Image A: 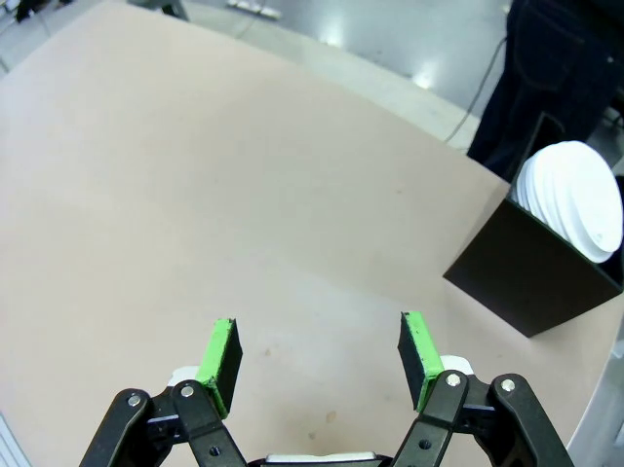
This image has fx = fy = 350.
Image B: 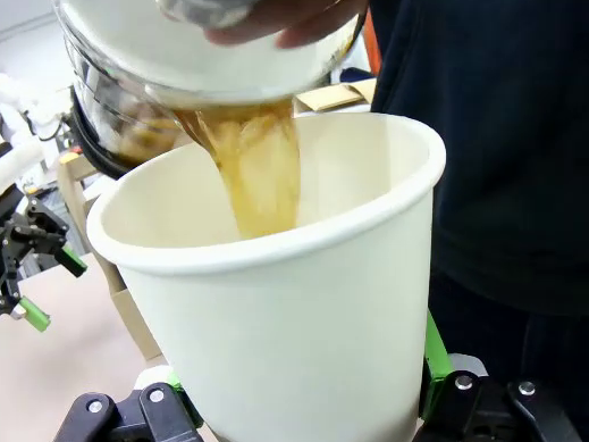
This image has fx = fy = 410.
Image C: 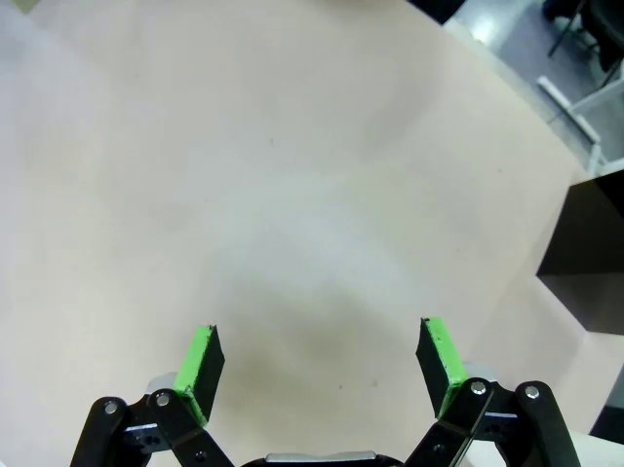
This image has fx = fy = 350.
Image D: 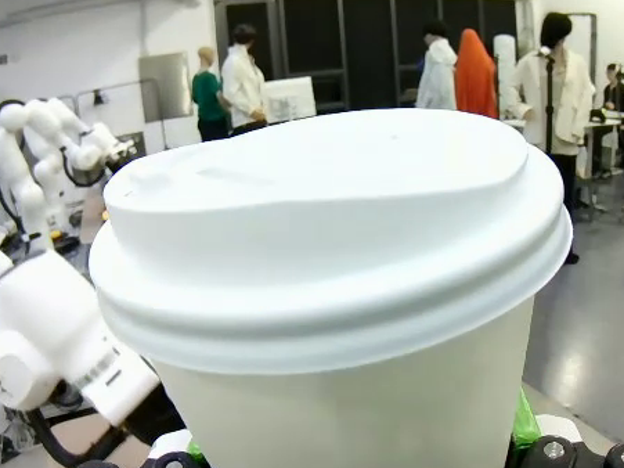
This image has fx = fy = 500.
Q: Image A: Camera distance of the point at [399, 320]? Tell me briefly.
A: Roughly 30.9 cm from the viewpoint.
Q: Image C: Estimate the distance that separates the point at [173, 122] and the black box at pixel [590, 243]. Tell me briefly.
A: approx 35.2 cm
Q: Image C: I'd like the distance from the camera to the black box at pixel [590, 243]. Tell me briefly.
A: Its depth is about 23.3 cm.
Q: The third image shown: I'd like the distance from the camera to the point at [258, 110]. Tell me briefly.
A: About 25.7 cm from the camera.
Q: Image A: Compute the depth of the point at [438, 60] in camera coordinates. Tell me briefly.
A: The camera is 179.4 cm from the point at [438, 60].
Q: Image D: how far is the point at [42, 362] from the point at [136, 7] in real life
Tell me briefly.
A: ~627.7 cm
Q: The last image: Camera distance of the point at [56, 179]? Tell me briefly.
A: About 261.6 cm.
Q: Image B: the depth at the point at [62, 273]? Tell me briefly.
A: Roughly 69.8 cm from the viewpoint.
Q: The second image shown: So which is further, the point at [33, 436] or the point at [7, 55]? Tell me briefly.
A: The point at [7, 55] is the more distant one.
